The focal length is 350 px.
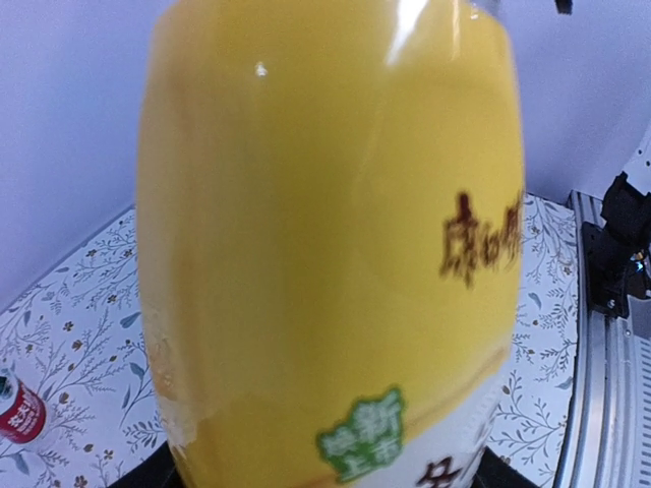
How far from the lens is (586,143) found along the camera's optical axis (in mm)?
503

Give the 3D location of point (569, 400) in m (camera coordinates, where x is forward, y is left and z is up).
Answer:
(0.272, -0.258, -0.167)

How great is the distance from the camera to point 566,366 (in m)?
0.302

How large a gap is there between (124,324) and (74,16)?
46.7 cm

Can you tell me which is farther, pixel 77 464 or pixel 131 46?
pixel 131 46

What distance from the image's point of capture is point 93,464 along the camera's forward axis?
0.239 meters

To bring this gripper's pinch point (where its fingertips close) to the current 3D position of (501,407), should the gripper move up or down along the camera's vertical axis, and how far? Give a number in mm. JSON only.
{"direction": "down", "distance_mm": 112}

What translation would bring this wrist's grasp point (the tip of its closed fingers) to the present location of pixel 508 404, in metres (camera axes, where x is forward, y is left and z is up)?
(0.189, -0.183, -0.110)

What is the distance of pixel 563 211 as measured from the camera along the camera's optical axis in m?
0.513

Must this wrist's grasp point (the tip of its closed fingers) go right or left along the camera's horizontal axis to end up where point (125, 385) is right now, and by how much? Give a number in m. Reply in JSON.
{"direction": "left", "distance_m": 0.211}

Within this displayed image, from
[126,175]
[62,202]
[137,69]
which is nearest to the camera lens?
[62,202]

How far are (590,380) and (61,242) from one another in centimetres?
78.0

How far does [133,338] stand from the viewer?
1.175 ft

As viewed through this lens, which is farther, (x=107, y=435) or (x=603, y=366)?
(x=603, y=366)

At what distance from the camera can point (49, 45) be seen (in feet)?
1.137

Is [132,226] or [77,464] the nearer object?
[77,464]

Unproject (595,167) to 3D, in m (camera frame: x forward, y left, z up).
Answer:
(0.520, -0.532, 0.141)

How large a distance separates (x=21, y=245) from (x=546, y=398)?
736mm

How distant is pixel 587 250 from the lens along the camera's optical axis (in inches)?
16.78

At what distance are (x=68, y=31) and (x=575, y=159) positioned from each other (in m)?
0.902

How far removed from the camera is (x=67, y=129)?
0.429 m

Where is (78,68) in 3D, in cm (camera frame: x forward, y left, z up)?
(40.6, 38.1, 26.9)

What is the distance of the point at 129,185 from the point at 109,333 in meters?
0.322

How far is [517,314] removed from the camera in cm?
36.3

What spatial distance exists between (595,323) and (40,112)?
0.826 metres

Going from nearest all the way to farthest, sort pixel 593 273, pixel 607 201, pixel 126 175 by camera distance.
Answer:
pixel 607 201, pixel 593 273, pixel 126 175

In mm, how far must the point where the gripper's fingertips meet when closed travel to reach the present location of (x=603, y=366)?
392
